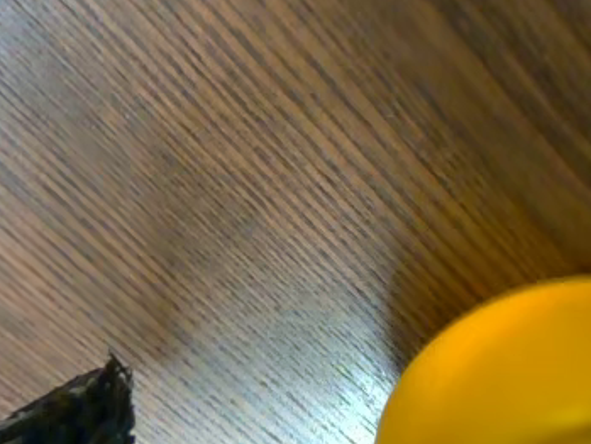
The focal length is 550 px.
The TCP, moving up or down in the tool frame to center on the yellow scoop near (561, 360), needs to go 1.3 centimeters up.
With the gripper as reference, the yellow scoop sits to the right.
